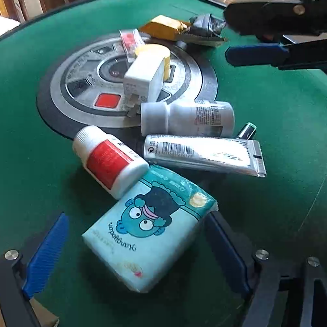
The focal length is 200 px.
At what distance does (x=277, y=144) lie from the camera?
18.7 cm

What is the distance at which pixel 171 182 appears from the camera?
126 mm

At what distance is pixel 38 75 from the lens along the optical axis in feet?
0.720

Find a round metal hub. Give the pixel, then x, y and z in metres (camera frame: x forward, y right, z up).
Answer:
(79,93), at (0.199, -0.092, 0.079)

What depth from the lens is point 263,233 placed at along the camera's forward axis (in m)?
0.143

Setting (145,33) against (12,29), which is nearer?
(145,33)

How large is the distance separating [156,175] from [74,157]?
8.2cm

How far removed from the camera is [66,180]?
152 mm

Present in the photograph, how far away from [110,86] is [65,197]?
0.133 metres

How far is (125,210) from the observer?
11.6 cm

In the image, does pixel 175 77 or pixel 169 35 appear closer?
pixel 175 77

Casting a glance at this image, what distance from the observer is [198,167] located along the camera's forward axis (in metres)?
0.142

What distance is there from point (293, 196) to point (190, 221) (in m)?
0.119

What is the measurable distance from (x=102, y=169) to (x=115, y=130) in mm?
63

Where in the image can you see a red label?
(110, 165)

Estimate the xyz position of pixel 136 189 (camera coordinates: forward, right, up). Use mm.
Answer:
(124, -17, -16)

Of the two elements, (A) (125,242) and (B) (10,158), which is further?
(B) (10,158)

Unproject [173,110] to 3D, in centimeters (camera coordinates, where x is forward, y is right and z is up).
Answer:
(15.3, 0.8, 4.2)

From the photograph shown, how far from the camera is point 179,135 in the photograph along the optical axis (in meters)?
0.154
